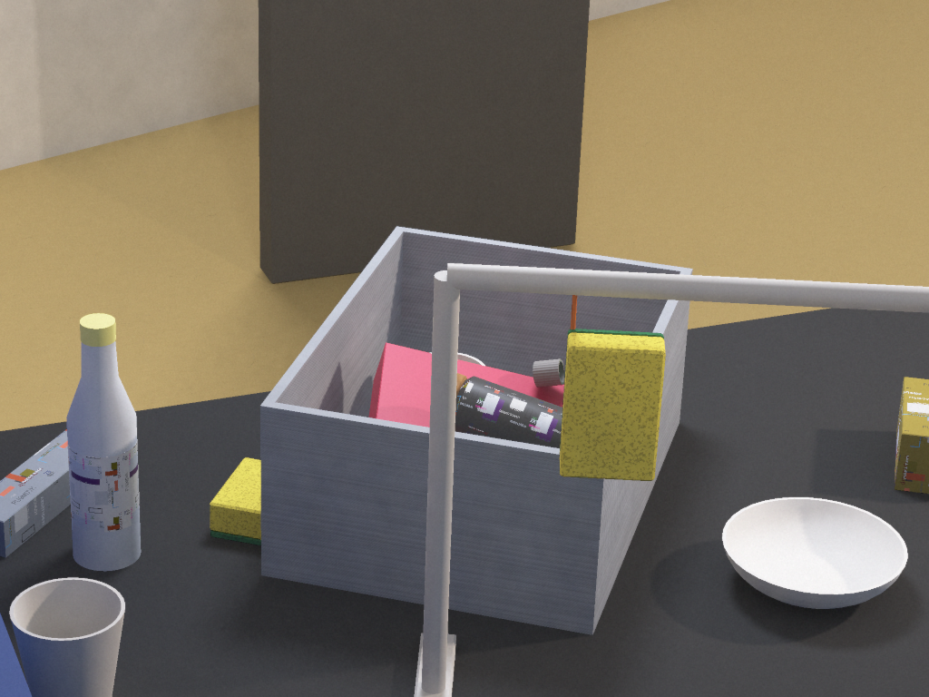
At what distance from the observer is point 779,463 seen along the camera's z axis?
2273mm

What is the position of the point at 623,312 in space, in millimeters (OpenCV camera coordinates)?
(156, -35, 2293)

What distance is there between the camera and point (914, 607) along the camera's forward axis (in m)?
2.050

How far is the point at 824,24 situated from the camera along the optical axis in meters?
5.772

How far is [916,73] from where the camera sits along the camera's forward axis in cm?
548.1

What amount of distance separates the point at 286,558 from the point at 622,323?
0.453 metres

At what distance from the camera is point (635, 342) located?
5.674 ft

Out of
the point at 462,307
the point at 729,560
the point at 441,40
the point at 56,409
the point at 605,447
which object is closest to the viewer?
the point at 605,447

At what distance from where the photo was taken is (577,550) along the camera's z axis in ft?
6.436

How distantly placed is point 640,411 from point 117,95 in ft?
10.887

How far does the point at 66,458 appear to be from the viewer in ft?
7.079

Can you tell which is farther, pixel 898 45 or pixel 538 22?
pixel 898 45

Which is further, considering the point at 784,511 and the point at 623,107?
the point at 623,107

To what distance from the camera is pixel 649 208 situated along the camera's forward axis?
4.708 m

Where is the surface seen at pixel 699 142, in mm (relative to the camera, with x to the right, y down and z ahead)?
(506, -444, 5036)

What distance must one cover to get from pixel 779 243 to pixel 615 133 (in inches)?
24.79

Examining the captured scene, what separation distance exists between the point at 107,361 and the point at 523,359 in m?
0.512
